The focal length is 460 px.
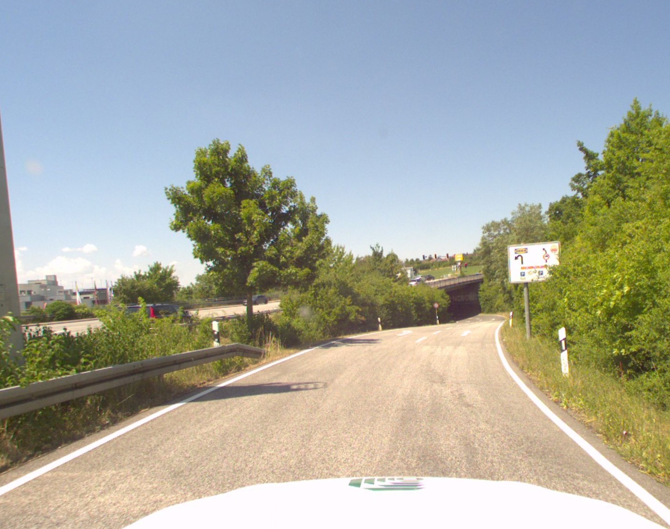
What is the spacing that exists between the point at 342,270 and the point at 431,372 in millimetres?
25021

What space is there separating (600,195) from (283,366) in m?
20.1

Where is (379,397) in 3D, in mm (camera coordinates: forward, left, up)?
(7228, -736, -2116)

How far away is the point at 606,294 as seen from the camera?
25.9 feet

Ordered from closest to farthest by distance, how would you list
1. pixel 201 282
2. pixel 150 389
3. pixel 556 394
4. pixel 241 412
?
pixel 241 412, pixel 556 394, pixel 150 389, pixel 201 282

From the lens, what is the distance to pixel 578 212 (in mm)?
25363

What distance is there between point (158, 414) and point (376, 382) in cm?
390

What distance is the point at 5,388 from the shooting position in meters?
5.21

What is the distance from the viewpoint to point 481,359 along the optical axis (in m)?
12.0

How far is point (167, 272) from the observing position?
6479cm

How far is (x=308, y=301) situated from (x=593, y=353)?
17.9 m

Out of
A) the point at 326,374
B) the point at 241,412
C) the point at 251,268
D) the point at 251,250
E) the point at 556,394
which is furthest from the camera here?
the point at 251,268

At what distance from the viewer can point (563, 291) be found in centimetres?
1307

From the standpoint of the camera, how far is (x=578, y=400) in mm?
6013

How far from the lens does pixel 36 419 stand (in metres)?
5.50

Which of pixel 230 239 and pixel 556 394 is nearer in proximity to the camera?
pixel 556 394

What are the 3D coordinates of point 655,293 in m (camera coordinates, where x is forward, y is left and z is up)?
(7.01, -5.24, -0.47)

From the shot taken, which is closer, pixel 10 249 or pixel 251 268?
pixel 10 249

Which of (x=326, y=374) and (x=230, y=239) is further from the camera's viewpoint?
(x=230, y=239)

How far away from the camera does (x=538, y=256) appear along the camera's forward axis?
57.5 ft

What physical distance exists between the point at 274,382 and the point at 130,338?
2.91 metres

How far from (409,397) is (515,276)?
492 inches

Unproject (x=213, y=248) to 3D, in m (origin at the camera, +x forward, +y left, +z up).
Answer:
(16.28, 4.04, 0.48)
